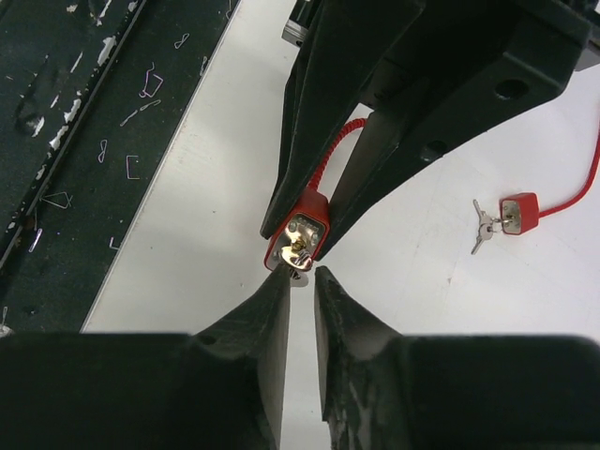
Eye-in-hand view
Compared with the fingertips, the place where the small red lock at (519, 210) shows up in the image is higher.
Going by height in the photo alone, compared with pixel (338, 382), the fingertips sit higher.
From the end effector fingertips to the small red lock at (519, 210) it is 26.0 centimeters.
